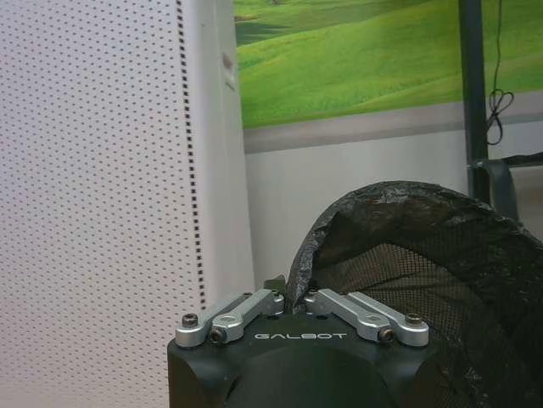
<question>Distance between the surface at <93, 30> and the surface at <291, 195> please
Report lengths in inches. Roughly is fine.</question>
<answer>27 inches</answer>
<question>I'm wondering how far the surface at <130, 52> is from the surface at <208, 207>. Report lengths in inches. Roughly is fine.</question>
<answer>13 inches</answer>
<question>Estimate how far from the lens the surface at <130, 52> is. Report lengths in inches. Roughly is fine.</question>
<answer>24 inches</answer>
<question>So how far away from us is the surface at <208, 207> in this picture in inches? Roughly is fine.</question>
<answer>25 inches</answer>
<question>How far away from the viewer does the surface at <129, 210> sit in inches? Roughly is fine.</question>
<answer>25 inches</answer>
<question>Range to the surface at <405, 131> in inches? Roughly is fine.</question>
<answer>40 inches</answer>
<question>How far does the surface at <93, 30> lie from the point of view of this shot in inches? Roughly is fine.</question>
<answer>25 inches</answer>
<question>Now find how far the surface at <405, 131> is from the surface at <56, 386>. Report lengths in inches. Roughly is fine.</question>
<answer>43 inches</answer>
